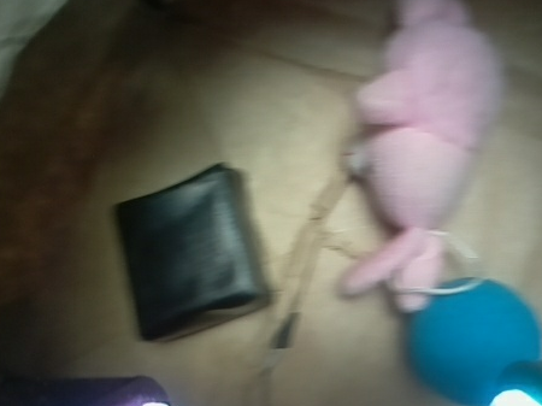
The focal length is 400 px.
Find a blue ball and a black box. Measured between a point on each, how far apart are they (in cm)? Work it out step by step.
Blue ball: at (471, 340), depth ≈ 11.7 cm
Black box: at (190, 251), depth ≈ 12.7 cm
Offset across the image ≈ 9.0 cm
Depth offset = 12.7 − 11.7 = 1.0 cm
Straight-line distance = √(offset across the image² + depth offset²) = √(9.0² + 1.0²) = 9.1 cm
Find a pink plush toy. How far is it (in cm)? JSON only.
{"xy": [424, 148], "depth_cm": 11.6}
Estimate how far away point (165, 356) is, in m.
0.15
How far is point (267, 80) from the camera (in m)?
0.15
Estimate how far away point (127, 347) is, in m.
0.15
